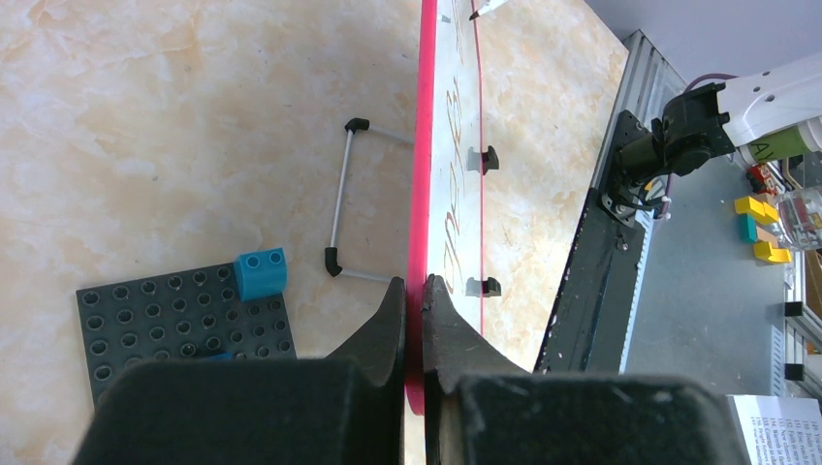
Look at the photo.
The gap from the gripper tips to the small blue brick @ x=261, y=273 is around 18.8 centimeters.
